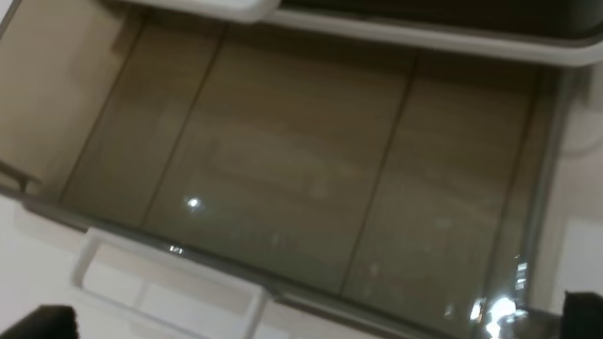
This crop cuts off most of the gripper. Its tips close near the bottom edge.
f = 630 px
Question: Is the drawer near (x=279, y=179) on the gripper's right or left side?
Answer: left

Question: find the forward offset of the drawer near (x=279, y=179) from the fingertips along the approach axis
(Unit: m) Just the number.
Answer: 0.261

